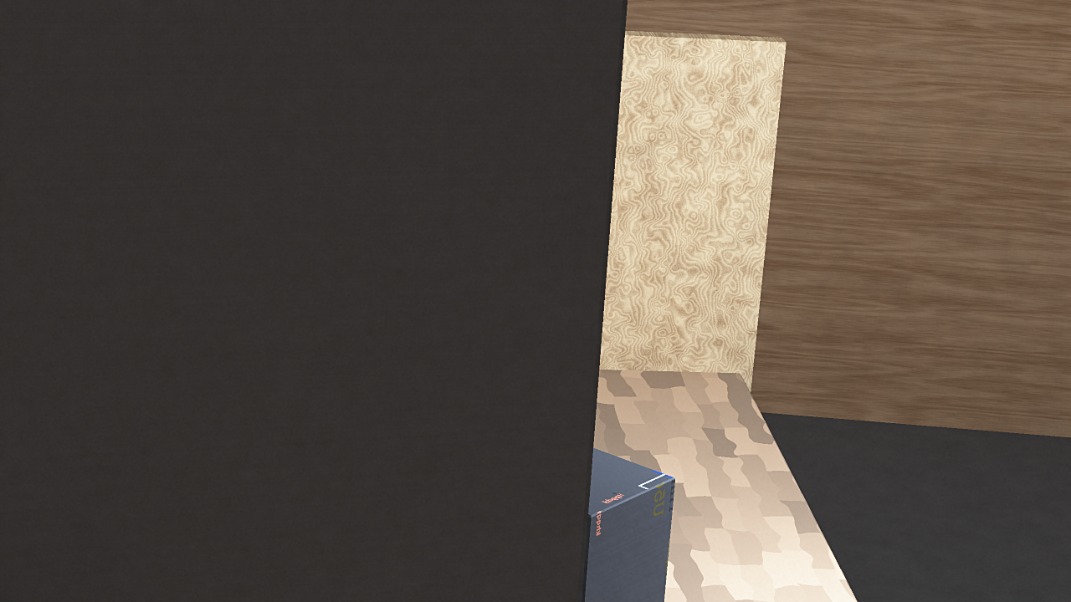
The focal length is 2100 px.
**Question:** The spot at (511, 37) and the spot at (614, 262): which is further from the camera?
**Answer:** The spot at (614, 262) is farther.

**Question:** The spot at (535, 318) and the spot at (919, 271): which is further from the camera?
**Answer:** The spot at (919, 271) is farther.

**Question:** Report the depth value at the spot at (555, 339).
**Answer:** Close to 88.8cm.

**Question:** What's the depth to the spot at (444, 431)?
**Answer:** Looks like 88.6cm.

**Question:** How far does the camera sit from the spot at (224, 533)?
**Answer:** 87.0cm, roughly.

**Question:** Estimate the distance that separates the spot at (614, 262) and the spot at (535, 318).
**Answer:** Roughly 97.9cm.

